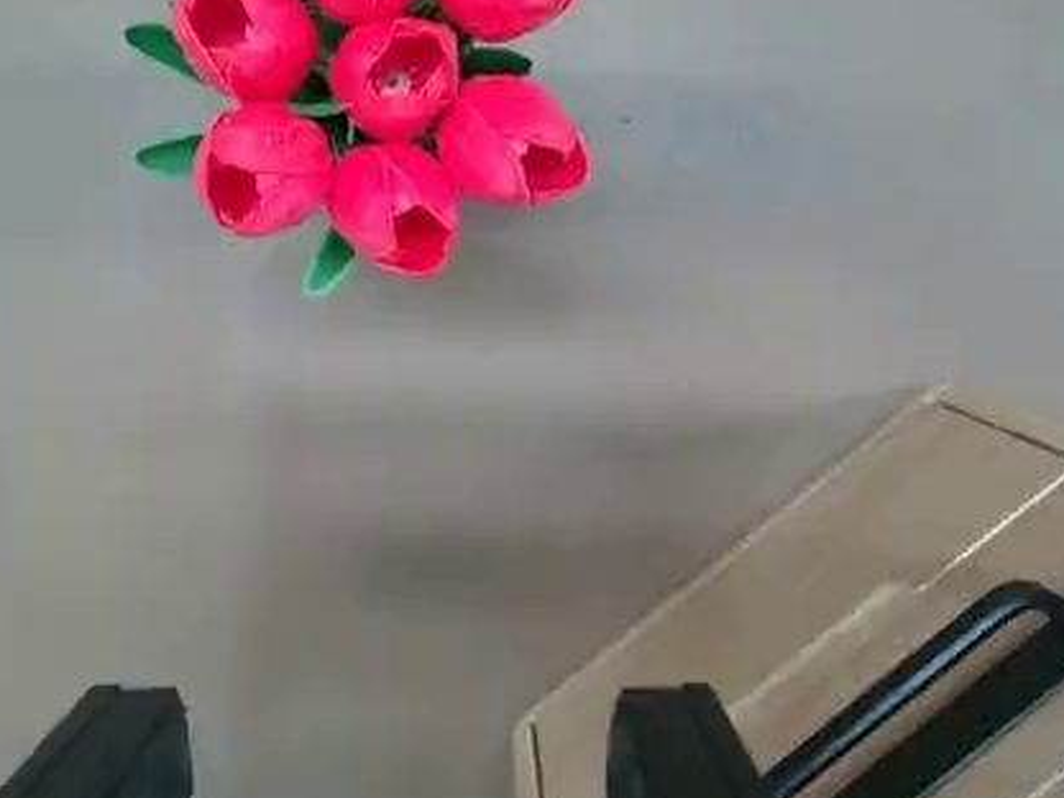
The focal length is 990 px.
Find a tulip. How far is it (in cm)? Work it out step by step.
Position in the image: (374, 57)
Edges: (331, 78), (459, 78)
Size in the image = 459 - 331 = 128 px
Physical size ≈ 3.3 cm
Distance = focal length × physical size / size in the image = 990 × 3.3 / 128 = 25.5 cm
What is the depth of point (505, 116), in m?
0.24
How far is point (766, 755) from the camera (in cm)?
43.2
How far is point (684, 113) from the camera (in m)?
0.56
